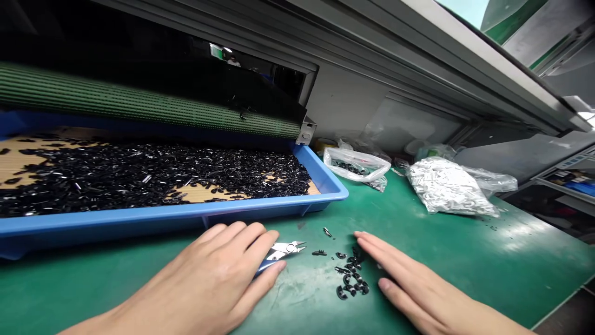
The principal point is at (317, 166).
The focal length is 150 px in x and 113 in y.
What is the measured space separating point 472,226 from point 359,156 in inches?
15.36

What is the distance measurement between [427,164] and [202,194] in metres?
0.624

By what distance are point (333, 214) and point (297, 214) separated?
0.252ft

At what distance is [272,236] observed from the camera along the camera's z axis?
0.607ft

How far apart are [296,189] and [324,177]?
6.7cm

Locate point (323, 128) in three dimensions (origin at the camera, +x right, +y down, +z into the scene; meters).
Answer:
(0.024, -0.194, 0.567)

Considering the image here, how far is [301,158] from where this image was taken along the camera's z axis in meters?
0.422

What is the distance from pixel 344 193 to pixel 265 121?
0.865 ft

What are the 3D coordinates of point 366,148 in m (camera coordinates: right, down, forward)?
(0.206, -0.101, 0.611)

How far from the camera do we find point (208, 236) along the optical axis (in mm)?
167

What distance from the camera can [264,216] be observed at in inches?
9.58

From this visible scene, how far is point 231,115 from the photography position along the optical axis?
301mm

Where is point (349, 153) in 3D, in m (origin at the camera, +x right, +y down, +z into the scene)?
(0.100, -0.053, 0.458)

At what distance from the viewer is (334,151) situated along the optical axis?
47.2 centimetres

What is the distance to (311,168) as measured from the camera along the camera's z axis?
1.218ft

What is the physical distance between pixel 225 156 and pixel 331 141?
39.2cm

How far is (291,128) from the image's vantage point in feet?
1.197

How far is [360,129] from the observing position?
63.2 centimetres

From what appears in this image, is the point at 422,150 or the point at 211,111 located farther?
the point at 422,150
